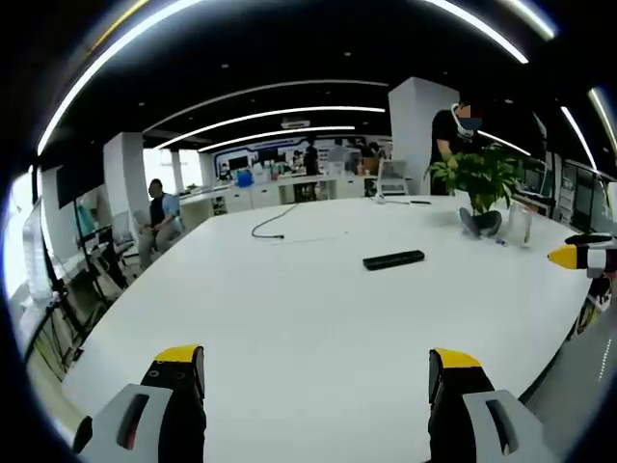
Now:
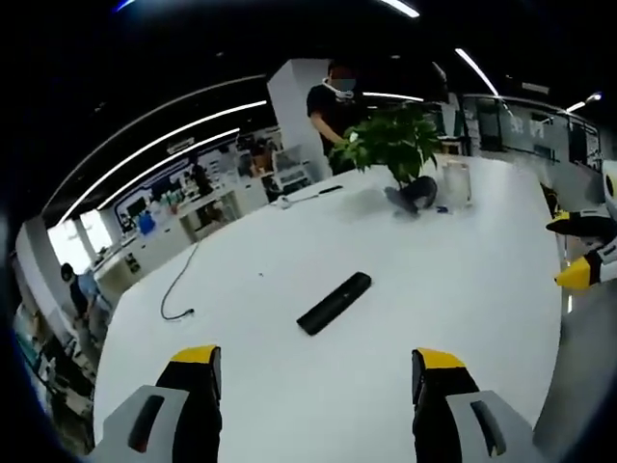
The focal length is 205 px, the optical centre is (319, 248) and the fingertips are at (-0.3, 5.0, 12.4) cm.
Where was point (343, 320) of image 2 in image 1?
[395, 271]
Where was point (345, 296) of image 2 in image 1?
[403, 258]
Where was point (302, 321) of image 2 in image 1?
[366, 261]
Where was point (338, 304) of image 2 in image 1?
[396, 261]
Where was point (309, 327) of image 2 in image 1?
[371, 265]
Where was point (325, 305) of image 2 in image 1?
[386, 258]
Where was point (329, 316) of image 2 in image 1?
[386, 264]
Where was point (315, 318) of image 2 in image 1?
[377, 262]
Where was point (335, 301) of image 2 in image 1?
[395, 258]
